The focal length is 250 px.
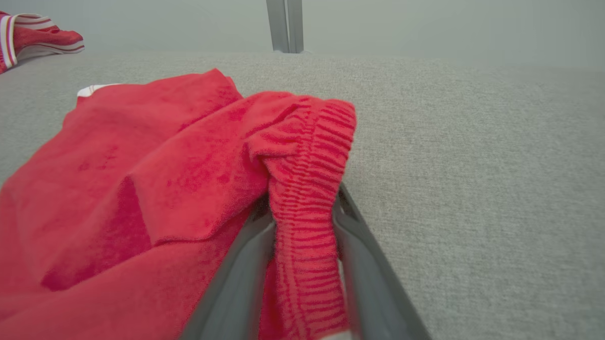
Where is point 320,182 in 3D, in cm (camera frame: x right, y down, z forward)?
(0.6, 0.4, 8.5)

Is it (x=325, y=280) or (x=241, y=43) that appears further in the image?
(x=241, y=43)

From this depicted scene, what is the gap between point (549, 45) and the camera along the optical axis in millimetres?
478

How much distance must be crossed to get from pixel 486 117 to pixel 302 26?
46.5 cm

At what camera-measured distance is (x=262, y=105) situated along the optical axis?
101 millimetres

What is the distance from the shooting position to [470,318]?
0.359ft

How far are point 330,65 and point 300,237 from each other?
9.31 inches

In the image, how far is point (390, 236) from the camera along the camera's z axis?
5.23 inches

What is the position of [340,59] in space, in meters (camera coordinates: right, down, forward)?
(0.045, -0.130, 0.289)

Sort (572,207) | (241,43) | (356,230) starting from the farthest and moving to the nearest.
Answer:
1. (241,43)
2. (572,207)
3. (356,230)

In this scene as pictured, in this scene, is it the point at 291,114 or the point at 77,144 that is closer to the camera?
the point at 291,114

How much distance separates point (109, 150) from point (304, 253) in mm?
125

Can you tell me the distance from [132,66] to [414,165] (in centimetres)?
32.4

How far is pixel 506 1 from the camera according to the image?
440mm

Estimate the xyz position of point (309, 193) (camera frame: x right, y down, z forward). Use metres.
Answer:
(0.003, 0.008, 0.084)

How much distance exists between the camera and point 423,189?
152 mm

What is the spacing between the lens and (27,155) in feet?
0.601

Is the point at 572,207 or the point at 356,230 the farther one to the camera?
the point at 572,207

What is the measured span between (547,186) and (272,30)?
1.857ft

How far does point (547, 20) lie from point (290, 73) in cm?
54.1

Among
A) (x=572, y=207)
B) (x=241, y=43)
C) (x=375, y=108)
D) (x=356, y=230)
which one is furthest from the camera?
(x=241, y=43)

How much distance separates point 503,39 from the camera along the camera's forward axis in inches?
19.22

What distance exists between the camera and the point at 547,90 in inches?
8.93
